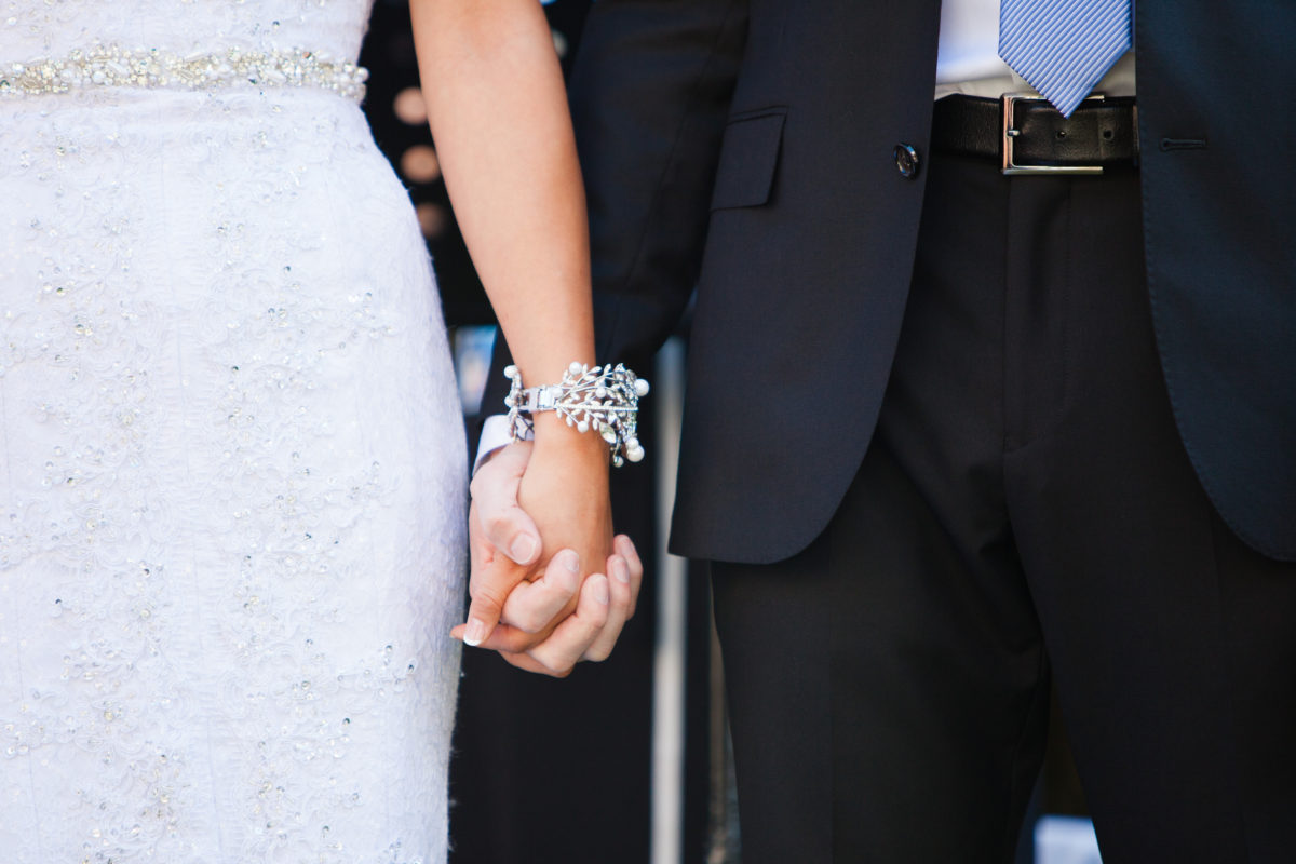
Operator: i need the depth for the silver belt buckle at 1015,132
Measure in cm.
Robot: 96.8 centimeters
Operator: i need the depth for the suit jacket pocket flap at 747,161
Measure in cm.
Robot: 104.7 centimeters
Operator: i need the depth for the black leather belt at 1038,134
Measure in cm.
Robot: 96.3 centimeters
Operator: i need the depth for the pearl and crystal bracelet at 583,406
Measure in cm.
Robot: 103.0 centimeters
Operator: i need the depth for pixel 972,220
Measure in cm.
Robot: 99.5 centimeters
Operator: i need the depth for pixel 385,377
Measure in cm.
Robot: 100.2 centimeters
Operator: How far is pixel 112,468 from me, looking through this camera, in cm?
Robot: 97.1 centimeters
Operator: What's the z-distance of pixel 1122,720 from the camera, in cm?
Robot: 97.5 centimeters
